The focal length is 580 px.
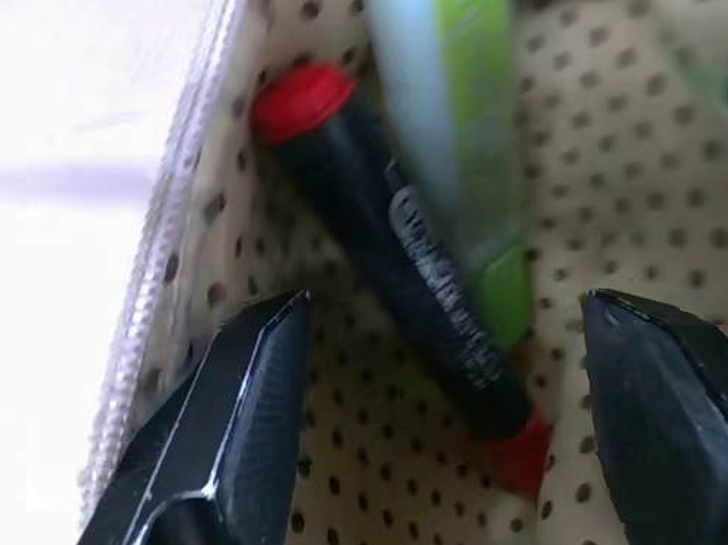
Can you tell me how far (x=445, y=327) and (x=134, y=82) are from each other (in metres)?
0.102

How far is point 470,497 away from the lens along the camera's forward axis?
0.122 meters

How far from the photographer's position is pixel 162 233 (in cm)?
7.1

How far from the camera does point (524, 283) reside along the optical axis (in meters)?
0.122

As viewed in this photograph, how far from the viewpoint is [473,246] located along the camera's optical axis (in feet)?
0.359

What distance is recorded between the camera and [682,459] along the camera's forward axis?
0.064m

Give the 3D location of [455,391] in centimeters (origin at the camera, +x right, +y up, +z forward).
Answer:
(1.8, -2.3, 11.2)

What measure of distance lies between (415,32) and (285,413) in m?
0.062

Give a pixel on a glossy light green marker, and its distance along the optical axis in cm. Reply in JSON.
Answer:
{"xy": [451, 80], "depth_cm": 9.5}

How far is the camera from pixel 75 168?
142 mm

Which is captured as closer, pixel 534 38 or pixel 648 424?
pixel 648 424

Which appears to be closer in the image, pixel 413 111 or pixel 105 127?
pixel 413 111

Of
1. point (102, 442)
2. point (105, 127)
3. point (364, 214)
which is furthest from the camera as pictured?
point (105, 127)

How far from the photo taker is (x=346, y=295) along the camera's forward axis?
0.116 metres

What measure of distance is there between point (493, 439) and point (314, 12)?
3.46 inches

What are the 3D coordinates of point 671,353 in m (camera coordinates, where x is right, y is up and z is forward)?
(0.039, -0.010, 0.070)

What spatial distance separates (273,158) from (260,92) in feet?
0.038

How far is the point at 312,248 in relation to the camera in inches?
4.32
